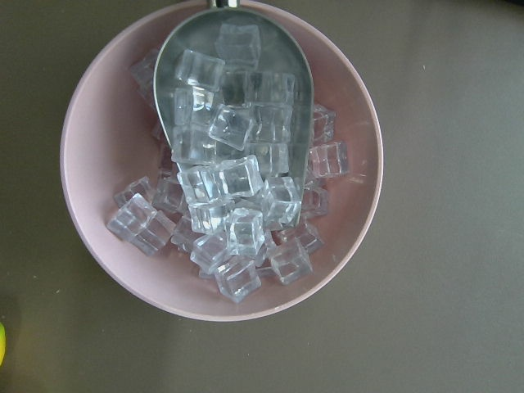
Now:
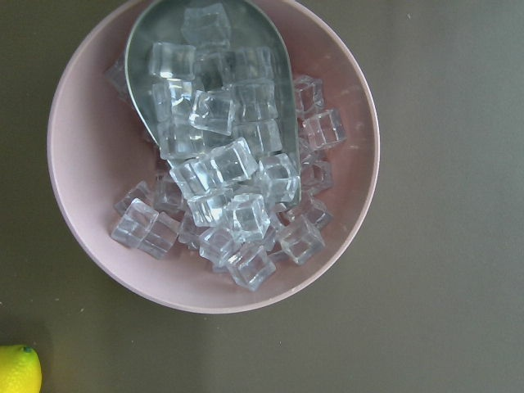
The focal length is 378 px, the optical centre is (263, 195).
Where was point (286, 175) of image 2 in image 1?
[288, 198]
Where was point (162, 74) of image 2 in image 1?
[189, 81]
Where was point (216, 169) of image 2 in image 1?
[223, 180]
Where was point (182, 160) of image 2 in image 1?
[190, 165]
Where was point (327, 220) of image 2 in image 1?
[318, 246]
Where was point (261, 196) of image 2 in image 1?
[261, 214]
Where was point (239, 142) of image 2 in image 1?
[250, 160]
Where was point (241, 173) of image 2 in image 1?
[246, 189]
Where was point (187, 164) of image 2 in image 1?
[196, 171]
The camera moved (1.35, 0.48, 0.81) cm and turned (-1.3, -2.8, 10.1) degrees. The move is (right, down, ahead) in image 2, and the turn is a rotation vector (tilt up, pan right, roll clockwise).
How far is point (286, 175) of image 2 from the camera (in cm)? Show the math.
Same point in image 1: (288, 198)
Lens distortion: small
Without the rotation = (288, 198) rotated by (1.3, 2.8, -10.1) degrees = (306, 183)
Parallax in x = 306 − 286 = 20 px
Pixels from centre = 306 − 263 = 43 px
Depth = (focal length × move right − pixels from centre × move ahead) ÷ parallax = (378 × 1.35 − 43 × 0.81) ÷ 20 = (510.3 − 34.83) ÷ 20 = 475.47 ÷ 20 = 23.8 cm
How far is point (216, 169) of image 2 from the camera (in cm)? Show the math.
Same point in image 1: (223, 180)
Lens distortion: small
Without the rotation = (223, 180) rotated by (1.3, 2.8, -10.1) degrees = (239, 177)
Parallax in x = 239 − 216 = 23 px
Pixels from centre = 239 − 263 = -24 px
Depth = (focal length × move right − pixels from centre × move ahead) ÷ parallax = (378 × 1.35 − (-24) × 0.81) ÷ 23 = (510.3 − (-19.44)) ÷ 23 = 529.74 ÷ 23 = 23.0 cm
